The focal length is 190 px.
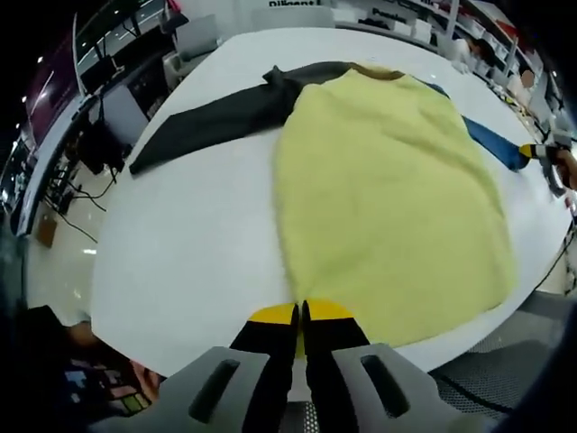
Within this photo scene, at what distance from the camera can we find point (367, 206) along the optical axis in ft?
0.457

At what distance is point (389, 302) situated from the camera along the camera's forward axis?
0.108 metres

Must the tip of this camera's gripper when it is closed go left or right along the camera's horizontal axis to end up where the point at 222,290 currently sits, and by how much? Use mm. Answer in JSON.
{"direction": "left", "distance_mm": 51}

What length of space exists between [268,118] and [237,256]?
0.159 metres

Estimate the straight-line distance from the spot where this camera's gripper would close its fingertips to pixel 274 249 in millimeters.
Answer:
34

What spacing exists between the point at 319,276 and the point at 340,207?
0.053 m

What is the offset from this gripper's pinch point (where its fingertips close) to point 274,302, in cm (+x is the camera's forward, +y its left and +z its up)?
(0.2, 1.0, -1.1)

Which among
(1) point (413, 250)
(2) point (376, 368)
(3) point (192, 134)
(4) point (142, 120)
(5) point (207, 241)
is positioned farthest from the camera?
(4) point (142, 120)

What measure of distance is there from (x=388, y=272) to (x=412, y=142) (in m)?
0.145

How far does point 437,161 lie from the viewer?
0.512 ft

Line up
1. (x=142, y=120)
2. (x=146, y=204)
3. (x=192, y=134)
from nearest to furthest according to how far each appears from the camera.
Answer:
1. (x=146, y=204)
2. (x=192, y=134)
3. (x=142, y=120)

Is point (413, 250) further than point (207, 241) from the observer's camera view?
No

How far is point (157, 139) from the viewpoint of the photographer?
0.200 metres

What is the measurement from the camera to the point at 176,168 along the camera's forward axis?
0.188 m

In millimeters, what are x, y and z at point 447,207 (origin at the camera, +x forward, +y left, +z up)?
(136, -145, 9)

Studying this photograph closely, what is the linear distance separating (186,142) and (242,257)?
6.53 inches

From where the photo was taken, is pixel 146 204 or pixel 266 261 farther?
pixel 146 204

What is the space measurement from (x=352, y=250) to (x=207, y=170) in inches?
6.26

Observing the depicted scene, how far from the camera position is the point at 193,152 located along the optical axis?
197mm

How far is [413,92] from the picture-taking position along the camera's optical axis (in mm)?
216

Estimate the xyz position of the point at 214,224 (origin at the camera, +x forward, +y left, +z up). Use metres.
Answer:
(0.155, 0.068, -0.007)

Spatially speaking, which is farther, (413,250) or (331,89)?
(331,89)

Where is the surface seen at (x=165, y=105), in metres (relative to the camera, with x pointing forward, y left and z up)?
(0.275, 0.258, 0.225)

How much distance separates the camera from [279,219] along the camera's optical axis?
0.150 metres

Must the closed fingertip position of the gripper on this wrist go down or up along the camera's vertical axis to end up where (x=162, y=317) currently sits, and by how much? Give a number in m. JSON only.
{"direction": "down", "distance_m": 0.037}

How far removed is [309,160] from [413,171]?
0.100m

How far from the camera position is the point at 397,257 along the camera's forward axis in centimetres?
12.1
